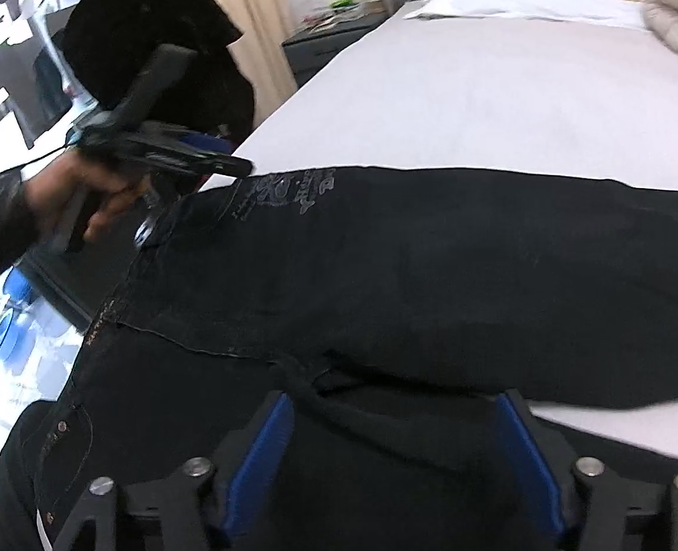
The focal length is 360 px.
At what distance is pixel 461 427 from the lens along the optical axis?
176 millimetres

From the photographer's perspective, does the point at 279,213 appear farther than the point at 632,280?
Yes

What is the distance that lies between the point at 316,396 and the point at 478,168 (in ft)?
0.85

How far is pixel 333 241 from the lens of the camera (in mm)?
312

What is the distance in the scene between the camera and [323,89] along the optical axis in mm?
634

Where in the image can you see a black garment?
(155, 20)

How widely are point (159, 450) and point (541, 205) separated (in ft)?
1.21

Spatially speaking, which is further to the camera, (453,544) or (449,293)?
(449,293)

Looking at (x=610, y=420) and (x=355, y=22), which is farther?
(x=355, y=22)

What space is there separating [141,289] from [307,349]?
0.23m

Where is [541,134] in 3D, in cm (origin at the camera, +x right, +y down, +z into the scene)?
(22.9, -17.1, 35.3)

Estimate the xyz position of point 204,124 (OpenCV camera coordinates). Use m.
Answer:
(-0.470, -0.514, 1.102)

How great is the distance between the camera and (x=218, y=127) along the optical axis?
1163 mm

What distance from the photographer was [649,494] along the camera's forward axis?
0.164 feet

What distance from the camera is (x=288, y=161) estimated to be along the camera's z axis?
462 millimetres

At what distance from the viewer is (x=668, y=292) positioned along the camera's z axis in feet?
0.60

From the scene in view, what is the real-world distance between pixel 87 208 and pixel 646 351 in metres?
0.48

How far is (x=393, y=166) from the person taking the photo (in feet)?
1.25
